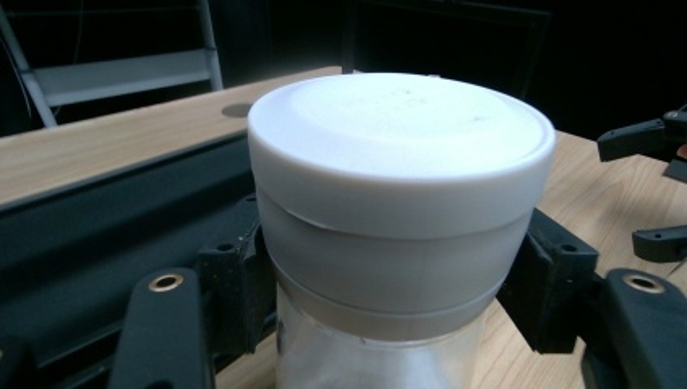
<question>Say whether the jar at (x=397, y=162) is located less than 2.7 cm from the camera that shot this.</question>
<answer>No</answer>
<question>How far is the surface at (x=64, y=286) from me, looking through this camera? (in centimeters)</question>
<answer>19.5</answer>
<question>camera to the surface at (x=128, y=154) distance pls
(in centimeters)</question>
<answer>31.8</answer>
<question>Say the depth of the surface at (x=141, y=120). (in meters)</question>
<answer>0.379</answer>
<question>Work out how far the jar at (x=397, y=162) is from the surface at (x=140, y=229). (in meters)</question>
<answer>0.235</answer>
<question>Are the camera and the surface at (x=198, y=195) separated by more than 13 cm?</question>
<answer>Yes</answer>
